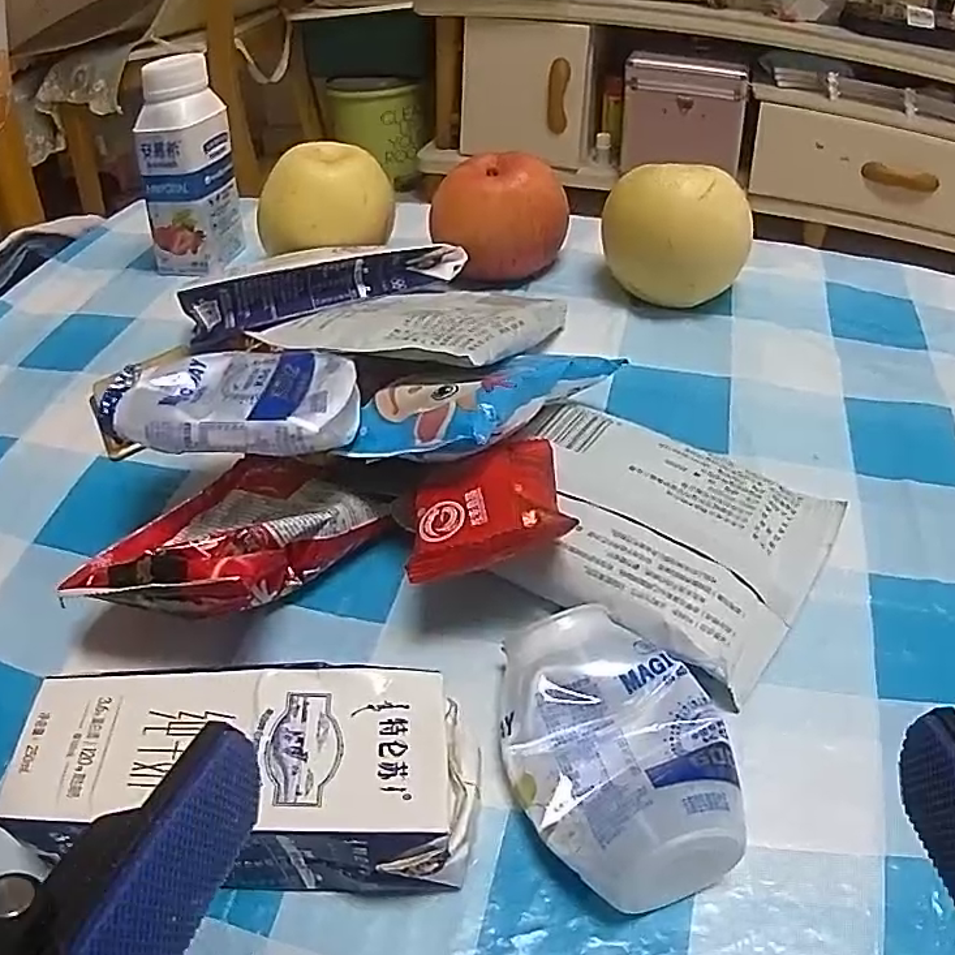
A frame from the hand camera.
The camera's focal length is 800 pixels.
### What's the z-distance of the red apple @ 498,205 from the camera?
About 39.2 cm.

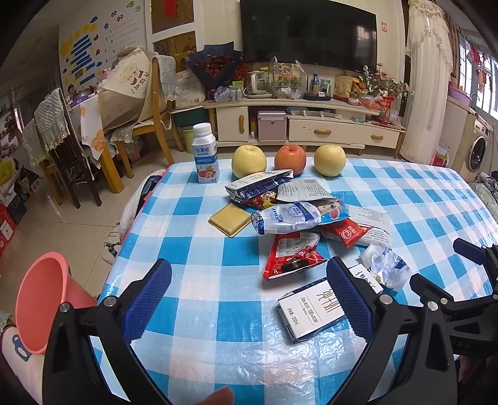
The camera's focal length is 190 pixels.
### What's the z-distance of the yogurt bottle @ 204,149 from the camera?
About 38.3 cm.

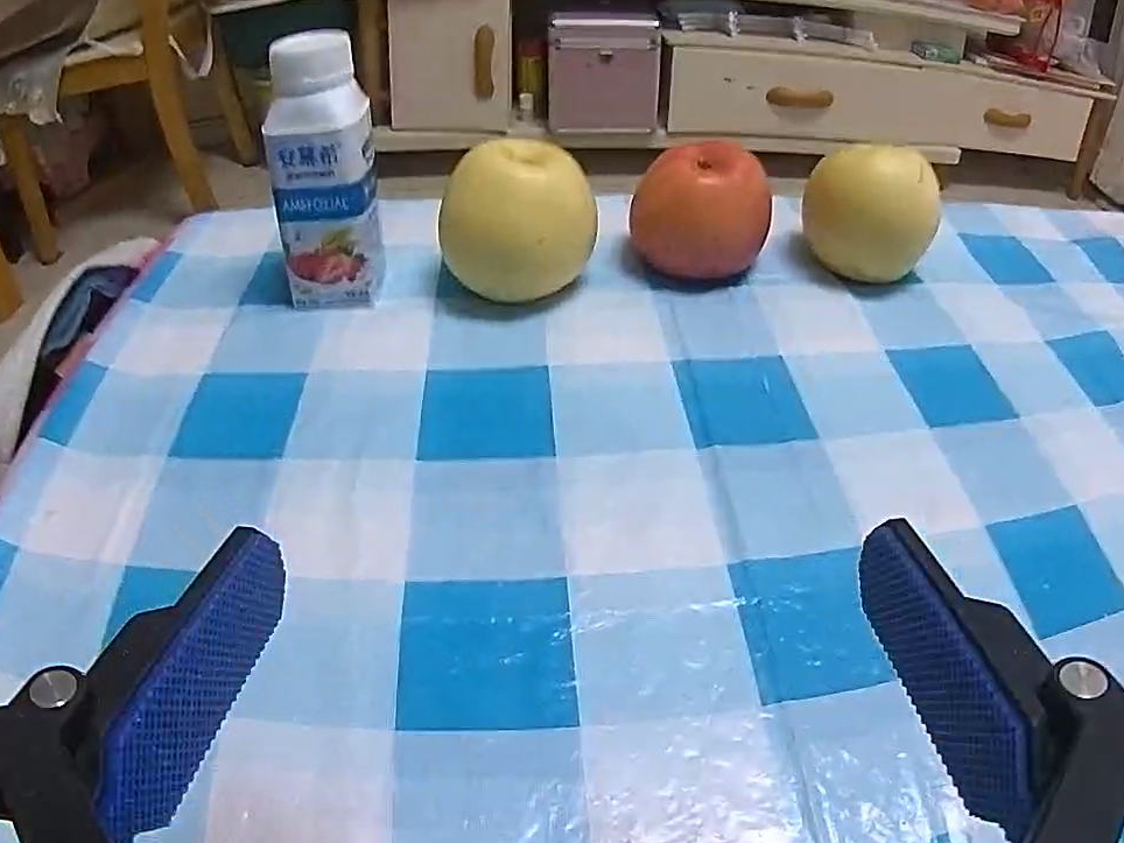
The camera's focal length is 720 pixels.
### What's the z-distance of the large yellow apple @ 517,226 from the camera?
About 32.5 cm.

